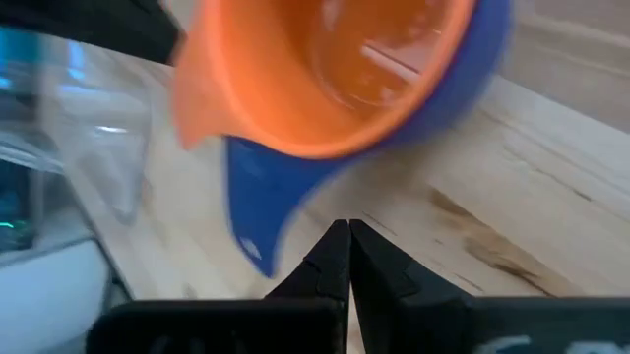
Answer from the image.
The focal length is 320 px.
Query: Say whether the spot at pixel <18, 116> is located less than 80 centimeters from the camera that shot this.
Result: Yep.
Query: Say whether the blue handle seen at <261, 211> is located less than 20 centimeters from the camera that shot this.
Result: Yep.
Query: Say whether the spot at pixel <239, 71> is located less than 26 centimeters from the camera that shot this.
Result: Yep.
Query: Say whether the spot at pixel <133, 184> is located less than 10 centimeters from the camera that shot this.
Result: Nope.
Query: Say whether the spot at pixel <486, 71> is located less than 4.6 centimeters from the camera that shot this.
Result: Nope.
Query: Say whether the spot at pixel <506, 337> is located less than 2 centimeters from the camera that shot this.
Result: Nope.
